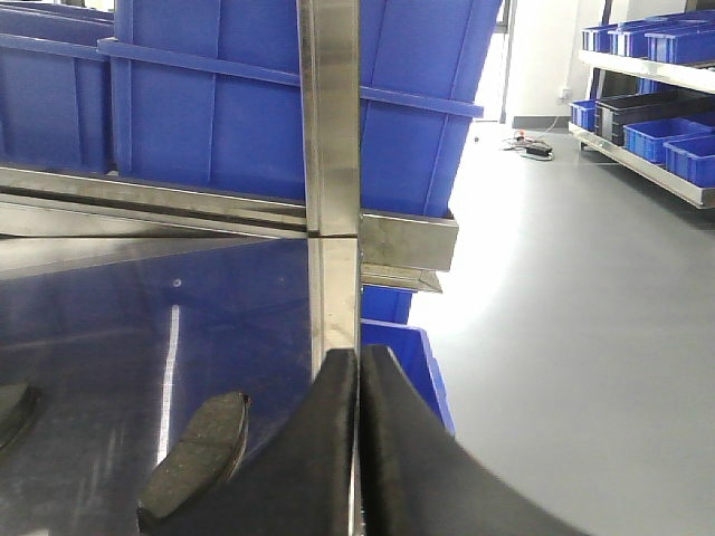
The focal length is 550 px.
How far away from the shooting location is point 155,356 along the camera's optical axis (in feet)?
1.419

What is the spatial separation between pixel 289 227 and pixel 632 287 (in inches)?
92.77

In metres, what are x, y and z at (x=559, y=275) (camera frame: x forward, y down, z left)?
(2.733, 0.121, -0.995)

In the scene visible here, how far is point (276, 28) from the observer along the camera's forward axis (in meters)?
0.661

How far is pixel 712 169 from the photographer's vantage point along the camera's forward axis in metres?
3.133

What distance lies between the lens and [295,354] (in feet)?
1.431

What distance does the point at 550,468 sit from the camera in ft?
5.228

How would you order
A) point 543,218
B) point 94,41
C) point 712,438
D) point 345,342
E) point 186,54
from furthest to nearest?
point 543,218 → point 712,438 → point 94,41 → point 186,54 → point 345,342

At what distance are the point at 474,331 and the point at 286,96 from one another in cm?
177.0

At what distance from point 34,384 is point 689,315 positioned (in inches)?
100.73

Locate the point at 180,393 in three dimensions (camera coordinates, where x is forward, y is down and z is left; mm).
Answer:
(391, 101, 124)

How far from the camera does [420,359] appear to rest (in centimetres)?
125.2

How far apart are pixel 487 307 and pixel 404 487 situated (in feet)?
8.081

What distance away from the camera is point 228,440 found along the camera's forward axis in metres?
0.328

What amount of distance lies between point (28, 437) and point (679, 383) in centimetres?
208.5

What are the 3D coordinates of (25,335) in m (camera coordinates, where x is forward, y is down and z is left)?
(0.458, 0.070, 0.273)

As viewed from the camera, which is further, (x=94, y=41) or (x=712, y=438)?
(x=712, y=438)

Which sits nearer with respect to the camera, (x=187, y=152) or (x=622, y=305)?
(x=187, y=152)

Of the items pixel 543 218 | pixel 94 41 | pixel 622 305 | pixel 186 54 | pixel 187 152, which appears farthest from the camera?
pixel 543 218

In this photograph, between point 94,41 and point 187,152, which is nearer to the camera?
point 187,152

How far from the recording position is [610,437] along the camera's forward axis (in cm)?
169.7

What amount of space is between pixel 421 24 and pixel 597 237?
2811 millimetres

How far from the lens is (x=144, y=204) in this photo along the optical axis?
69.9 cm
